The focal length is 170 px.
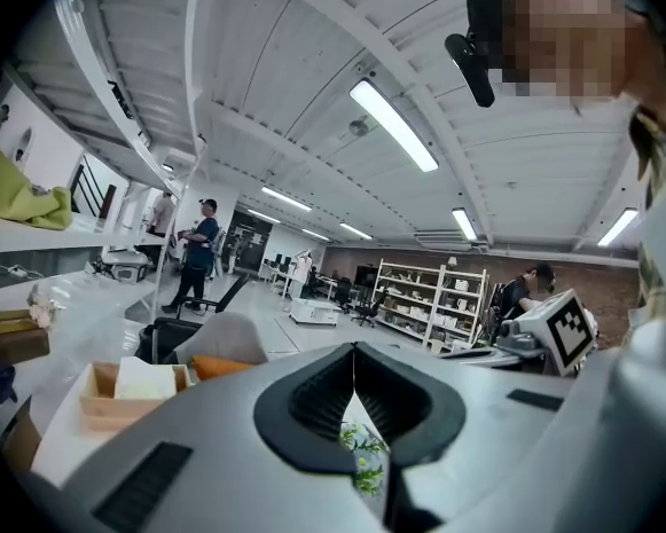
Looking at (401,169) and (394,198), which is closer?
(401,169)

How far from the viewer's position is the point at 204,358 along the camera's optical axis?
2.418 ft

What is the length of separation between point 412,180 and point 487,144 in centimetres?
128.8

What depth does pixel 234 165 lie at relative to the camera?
3485 mm

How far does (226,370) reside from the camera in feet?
2.42

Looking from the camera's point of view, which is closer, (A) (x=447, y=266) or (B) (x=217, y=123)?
(B) (x=217, y=123)

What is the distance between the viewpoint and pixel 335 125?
181.4 centimetres

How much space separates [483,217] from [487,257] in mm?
1541

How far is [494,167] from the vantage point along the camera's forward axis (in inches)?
57.01

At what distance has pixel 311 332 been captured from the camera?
3.15 m

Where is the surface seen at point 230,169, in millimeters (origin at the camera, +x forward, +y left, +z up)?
(3576, 2511, 2313)

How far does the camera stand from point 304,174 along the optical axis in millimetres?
3268

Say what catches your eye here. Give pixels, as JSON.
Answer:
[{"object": "flower", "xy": [366, 457]}]

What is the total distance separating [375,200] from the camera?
3.44 meters

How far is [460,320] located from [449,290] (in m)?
0.74

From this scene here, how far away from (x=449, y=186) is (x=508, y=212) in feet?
4.17

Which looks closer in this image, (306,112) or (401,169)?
(306,112)

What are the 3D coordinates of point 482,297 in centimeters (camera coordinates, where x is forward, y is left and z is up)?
(296.4, -319.4, -71.3)
